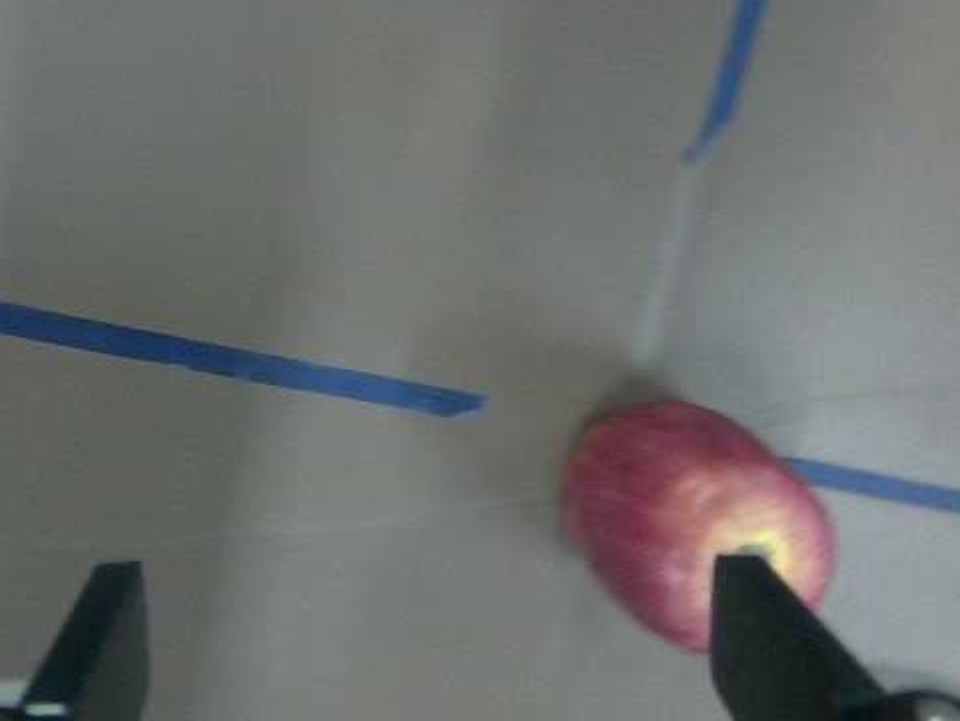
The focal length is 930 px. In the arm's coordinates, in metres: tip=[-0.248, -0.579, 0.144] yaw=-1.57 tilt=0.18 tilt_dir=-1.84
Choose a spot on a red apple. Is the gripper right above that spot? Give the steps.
Red apple: at (671, 490)
Going straight down, the gripper lands at: (311, 349)
Gap right in the picture: about 0.102 m
Gap up in the picture: about -0.036 m
Picture right, in the arm's axes = (cos(yaw), sin(yaw)) = (cos(-1.57), sin(-1.57)) = (0.001, -1.000)
Picture up, in the arm's axes = (-sin(yaw), cos(yaw)) = (1.000, 0.001)
Move = gap right * picture right + gap up * picture up = 0.102 * (0.001, -1.000) + (-0.036) * (1.000, 0.001) = (-0.036, -0.102) m
Target = tip + move = (-0.248, -0.579) + (-0.036, -0.102) = (-0.284, -0.681) m
Length of the move = sqrt((-0.036)^2 + (-0.102)^2) = 0.108 m
Lined up (within 0.02 m)? 0.108 >= 0.02, so no
